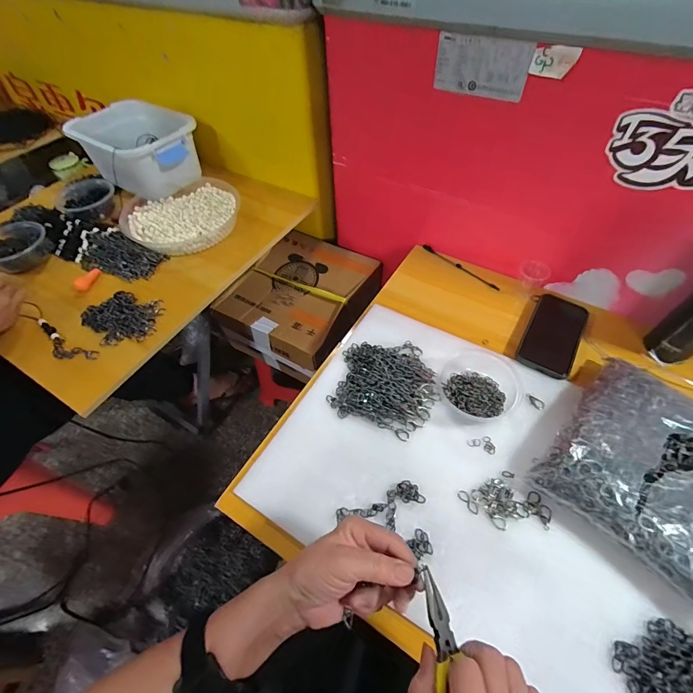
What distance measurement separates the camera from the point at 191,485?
3.371ft

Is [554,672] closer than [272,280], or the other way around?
[554,672]

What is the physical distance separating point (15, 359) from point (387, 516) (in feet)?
2.199

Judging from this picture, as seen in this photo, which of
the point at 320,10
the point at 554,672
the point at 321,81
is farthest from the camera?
the point at 321,81

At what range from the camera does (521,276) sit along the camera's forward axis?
660mm

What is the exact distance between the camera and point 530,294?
26.45 inches

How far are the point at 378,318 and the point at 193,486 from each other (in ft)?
2.570

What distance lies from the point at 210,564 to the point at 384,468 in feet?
2.073

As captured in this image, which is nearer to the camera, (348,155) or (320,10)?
(320,10)

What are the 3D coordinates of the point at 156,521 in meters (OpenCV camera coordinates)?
(-0.525, 0.484, 0.977)

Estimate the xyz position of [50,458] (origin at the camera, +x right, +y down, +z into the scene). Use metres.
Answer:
(-0.960, 0.364, 1.147)

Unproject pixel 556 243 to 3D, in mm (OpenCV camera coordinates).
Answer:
(378, -186, 637)

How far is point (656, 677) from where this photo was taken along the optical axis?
339mm

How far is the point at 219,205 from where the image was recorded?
0.782m

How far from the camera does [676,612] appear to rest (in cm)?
37.1

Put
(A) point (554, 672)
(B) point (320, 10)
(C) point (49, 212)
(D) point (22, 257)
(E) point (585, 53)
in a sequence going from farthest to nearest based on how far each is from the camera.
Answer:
(C) point (49, 212), (D) point (22, 257), (B) point (320, 10), (E) point (585, 53), (A) point (554, 672)

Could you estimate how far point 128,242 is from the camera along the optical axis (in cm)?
73.3

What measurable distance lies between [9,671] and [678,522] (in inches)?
46.78

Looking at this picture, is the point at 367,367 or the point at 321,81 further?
the point at 321,81

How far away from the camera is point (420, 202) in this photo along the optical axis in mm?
699

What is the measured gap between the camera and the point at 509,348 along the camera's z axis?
0.594 metres

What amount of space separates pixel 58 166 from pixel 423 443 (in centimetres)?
180.4

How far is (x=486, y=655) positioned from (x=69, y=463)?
1.379 metres
